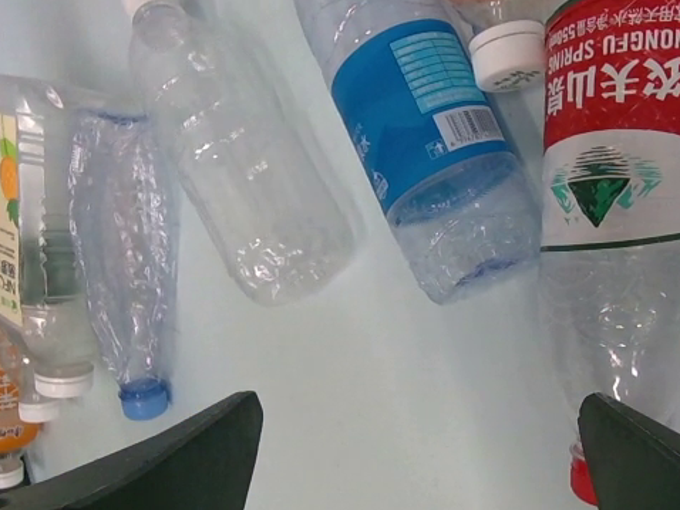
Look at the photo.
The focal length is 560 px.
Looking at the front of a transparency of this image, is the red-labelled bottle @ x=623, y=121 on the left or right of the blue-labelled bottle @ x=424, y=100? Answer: right
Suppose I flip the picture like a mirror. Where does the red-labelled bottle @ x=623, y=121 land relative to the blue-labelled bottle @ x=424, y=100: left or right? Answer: left
